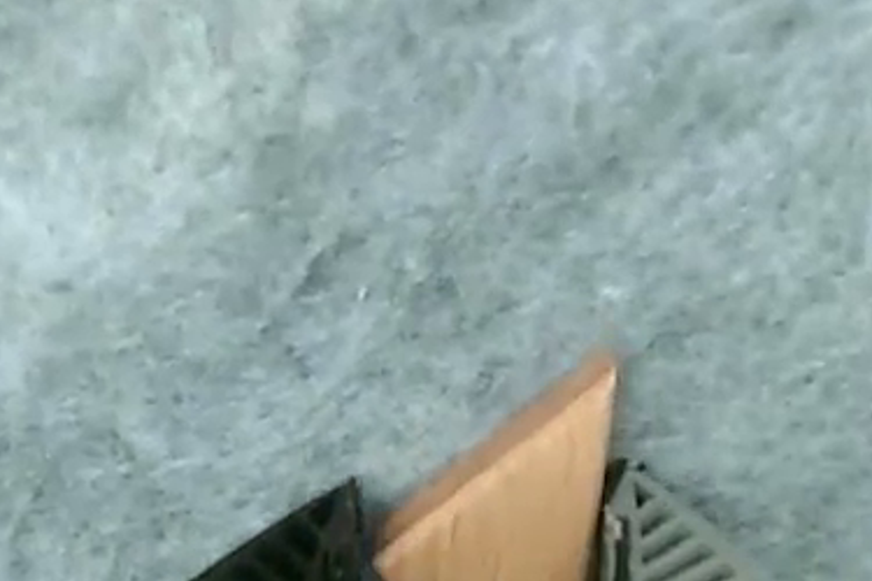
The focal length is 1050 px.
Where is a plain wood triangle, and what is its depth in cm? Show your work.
Position in the image: (489, 542)
Edges: (393, 515), (591, 540)
Size in pixels = √((591 - 393)² + (540 - 515)²) = 200 px
Real size ≈ 2.2 cm
Distance from the camera = focal length × real size / size in pixels = 1050 × 2.2 / 200 = 11.6 cm
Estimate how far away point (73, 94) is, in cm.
9.3
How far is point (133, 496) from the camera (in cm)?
11.6
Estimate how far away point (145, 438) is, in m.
0.112
